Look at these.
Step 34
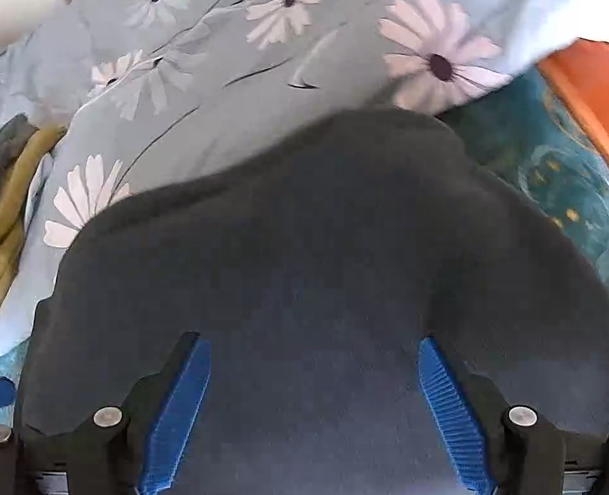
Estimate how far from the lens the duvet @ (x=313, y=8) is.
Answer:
About 37.7 cm
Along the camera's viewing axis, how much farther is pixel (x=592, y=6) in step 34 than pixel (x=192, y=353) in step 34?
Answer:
About 15.4 cm
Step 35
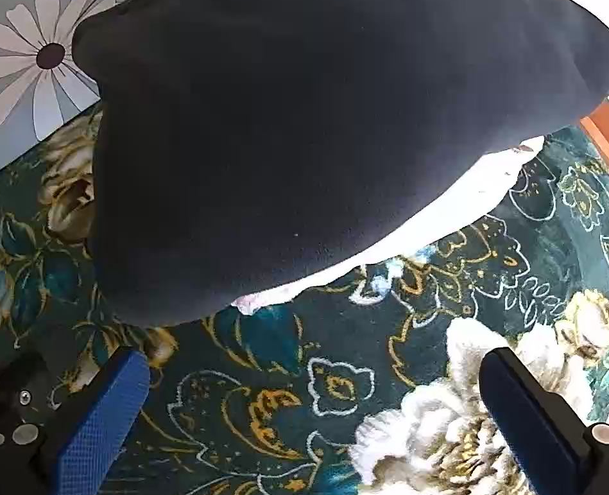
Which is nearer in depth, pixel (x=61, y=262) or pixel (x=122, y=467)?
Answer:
Pixel (x=122, y=467)
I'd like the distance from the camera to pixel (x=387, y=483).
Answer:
About 29.2 cm
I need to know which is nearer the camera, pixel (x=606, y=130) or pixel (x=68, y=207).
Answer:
Pixel (x=68, y=207)
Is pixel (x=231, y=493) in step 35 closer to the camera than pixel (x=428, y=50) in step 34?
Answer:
Yes
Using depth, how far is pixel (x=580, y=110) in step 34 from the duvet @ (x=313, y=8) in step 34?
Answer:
About 30.5 cm
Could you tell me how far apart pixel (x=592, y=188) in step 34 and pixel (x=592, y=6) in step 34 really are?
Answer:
About 19.1 cm
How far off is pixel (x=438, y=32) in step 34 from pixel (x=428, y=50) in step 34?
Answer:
About 2.2 cm
